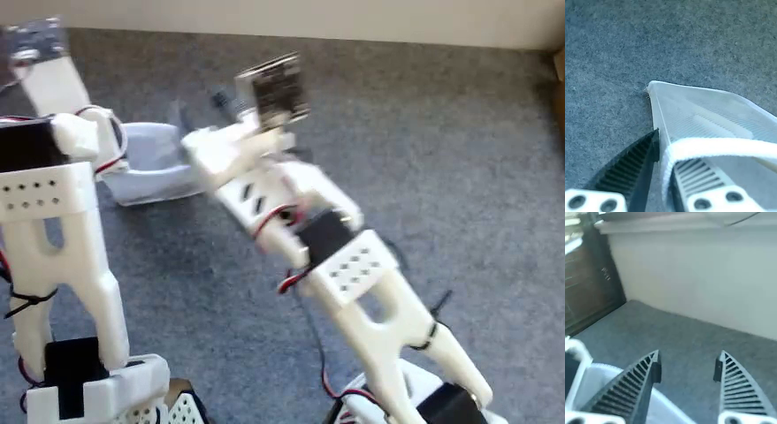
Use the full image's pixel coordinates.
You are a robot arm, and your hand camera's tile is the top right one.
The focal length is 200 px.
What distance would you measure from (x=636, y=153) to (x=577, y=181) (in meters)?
0.232

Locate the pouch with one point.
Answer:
(715, 115)

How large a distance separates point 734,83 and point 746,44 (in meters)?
0.061

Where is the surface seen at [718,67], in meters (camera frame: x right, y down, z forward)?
(0.071, -0.058, 0.302)

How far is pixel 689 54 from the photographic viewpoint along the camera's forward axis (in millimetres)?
302

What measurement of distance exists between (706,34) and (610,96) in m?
0.171

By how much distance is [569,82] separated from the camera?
296 millimetres

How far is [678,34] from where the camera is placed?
30.3 centimetres

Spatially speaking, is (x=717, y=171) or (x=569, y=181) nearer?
(x=717, y=171)

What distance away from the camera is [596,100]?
0.971 feet

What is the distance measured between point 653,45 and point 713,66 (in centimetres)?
9.6

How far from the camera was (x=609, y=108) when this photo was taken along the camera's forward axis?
0.971 ft

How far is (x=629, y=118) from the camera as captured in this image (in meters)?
0.296

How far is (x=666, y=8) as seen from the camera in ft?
0.996

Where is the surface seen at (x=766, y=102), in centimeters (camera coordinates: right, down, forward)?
(14.3, -0.5, 30.2)

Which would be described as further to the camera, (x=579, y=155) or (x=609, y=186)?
(x=579, y=155)

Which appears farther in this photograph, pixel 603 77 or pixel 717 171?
pixel 603 77

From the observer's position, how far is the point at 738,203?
0.072 meters
